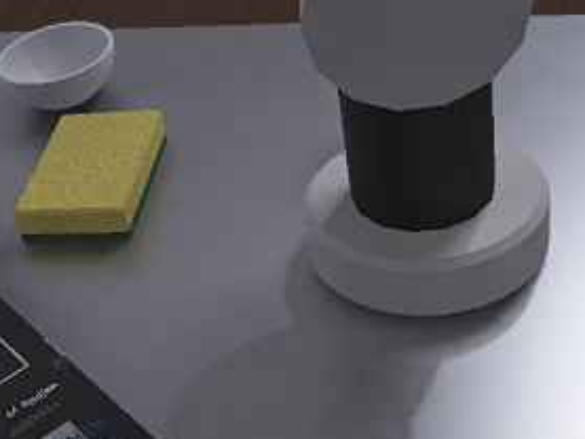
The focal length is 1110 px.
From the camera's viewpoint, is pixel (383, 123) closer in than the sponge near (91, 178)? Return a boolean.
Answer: True
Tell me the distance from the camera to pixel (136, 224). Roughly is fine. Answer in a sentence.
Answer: Looking through the camera, pixel (136, 224) is about 640 millimeters away.
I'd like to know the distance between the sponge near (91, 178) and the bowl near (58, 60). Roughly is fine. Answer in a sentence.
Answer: The distance from the sponge near (91, 178) to the bowl near (58, 60) is 181 millimeters.
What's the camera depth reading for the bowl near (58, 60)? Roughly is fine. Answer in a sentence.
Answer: The bowl near (58, 60) lies at roughly 791 millimeters from the camera.
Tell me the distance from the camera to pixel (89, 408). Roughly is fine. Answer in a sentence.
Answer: Relative to the camera, pixel (89, 408) sits at a depth of 493 millimeters.
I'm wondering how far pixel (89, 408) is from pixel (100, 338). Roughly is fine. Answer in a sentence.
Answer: The segment joining pixel (100, 338) and pixel (89, 408) has a length of 78 millimeters.
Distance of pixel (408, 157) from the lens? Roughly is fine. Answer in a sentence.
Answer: In this image, the depth of pixel (408, 157) is roughly 524 millimeters.
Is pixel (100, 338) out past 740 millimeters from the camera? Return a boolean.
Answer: False
